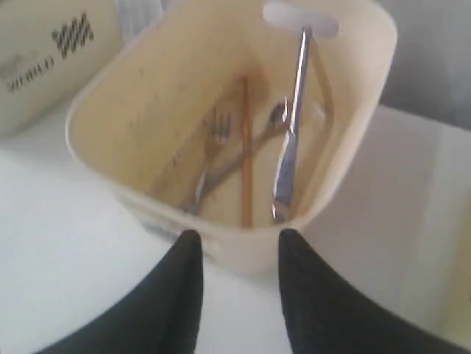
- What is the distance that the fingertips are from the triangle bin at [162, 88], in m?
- 0.22 m
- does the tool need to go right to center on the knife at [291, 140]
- Yes
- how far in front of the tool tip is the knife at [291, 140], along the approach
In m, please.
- 0.28 m
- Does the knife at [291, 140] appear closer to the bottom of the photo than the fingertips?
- No
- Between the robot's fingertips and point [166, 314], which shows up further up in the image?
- The robot's fingertips
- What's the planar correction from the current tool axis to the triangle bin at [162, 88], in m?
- 0.06 m left, then 0.02 m up
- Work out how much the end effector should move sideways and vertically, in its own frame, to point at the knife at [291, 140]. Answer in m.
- 0.07 m right, then 0.05 m down
